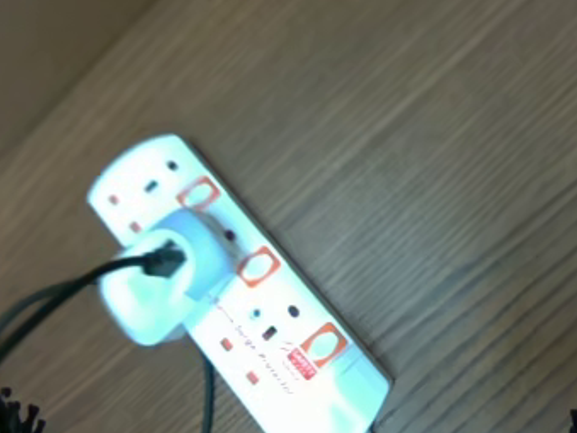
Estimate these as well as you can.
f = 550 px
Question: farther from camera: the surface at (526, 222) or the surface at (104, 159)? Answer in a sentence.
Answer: The surface at (104, 159) is deeper.

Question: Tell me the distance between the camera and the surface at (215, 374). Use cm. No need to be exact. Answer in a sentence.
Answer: It's roughly 32cm from the lens.

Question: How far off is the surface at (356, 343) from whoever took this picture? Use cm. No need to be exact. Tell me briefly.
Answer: 29cm.

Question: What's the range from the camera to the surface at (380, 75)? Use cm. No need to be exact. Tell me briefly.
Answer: Roughly 32cm.

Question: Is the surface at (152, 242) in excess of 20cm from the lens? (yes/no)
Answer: yes

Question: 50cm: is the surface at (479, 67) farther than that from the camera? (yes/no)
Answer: no

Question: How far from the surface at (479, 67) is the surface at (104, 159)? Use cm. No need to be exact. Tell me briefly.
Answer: About 24cm apart.

